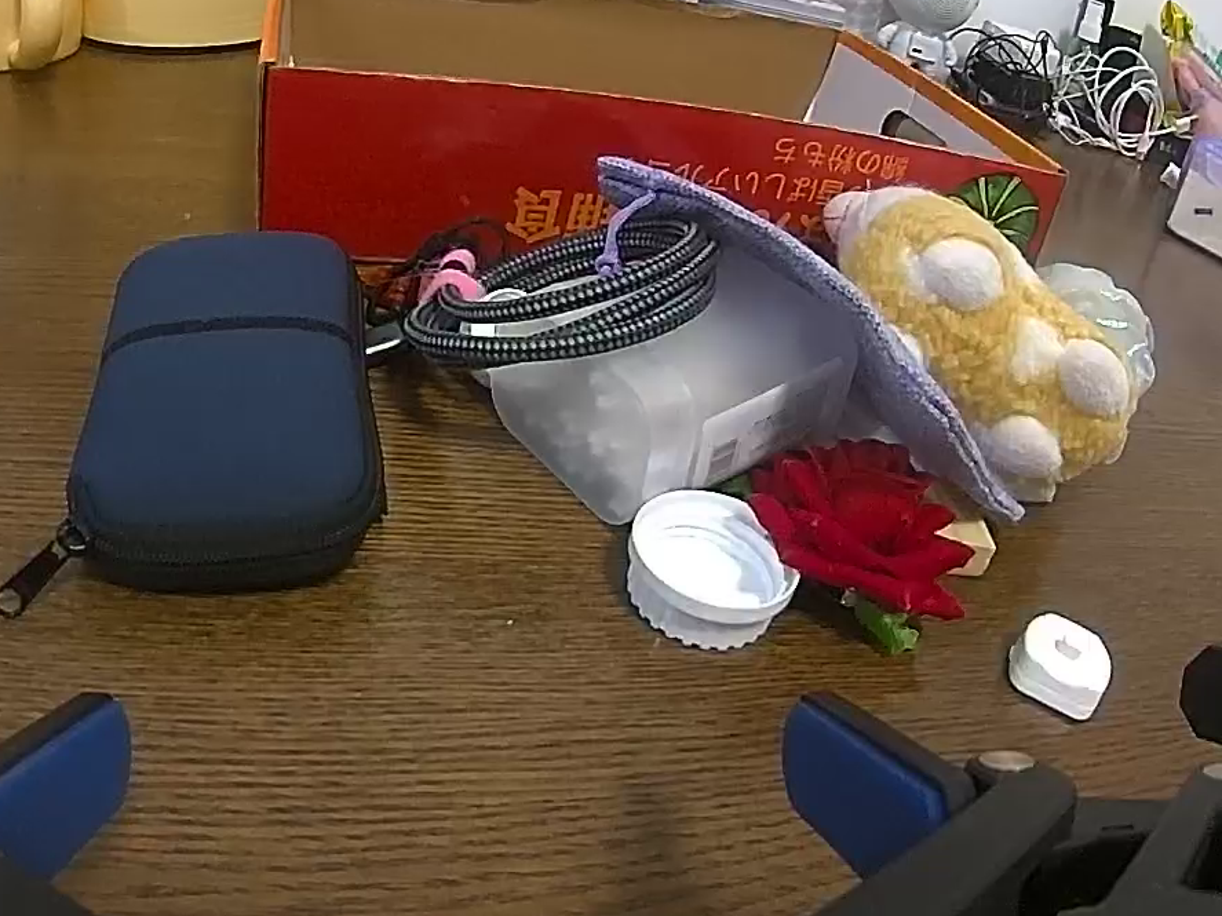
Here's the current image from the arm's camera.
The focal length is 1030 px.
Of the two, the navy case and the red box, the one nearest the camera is the navy case.
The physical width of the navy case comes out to 6.8 cm.
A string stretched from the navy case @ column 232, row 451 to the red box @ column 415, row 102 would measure 15.5 cm.
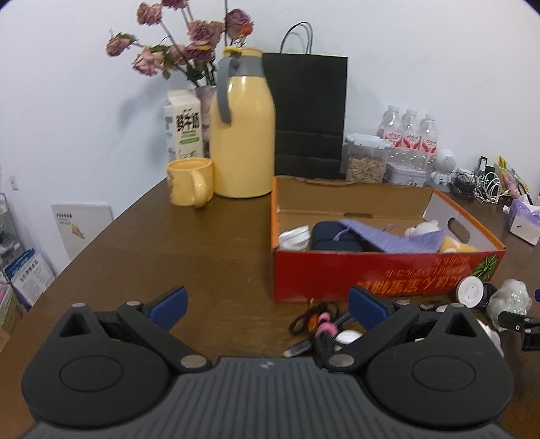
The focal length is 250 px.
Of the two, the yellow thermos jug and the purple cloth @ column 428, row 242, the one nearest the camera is the purple cloth.
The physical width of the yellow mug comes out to 9.1 cm.
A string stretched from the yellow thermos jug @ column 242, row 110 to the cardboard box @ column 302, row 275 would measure 33.2 cm.
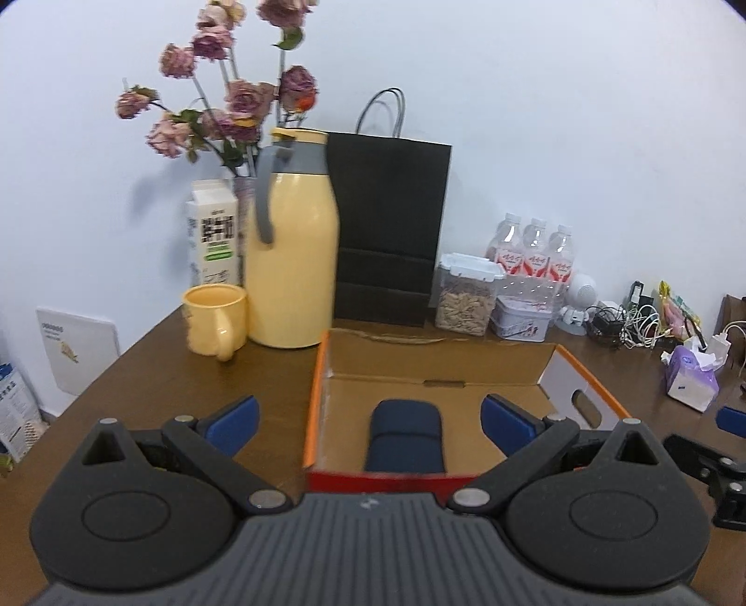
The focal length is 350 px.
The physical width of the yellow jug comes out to 13.0 cm.
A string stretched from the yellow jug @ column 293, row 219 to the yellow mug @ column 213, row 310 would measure 15.8 cm.
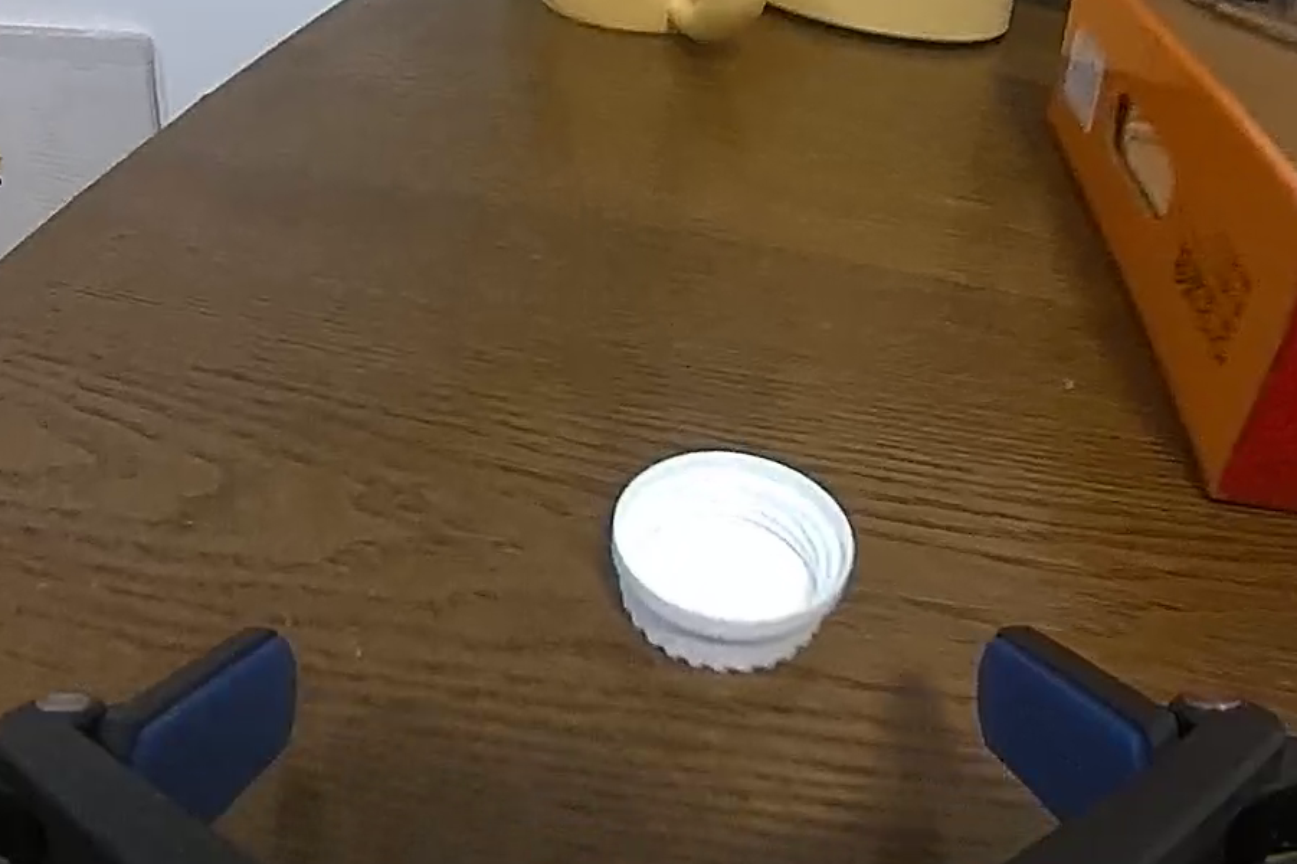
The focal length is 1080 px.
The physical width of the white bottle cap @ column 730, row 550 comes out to 4.1 cm.
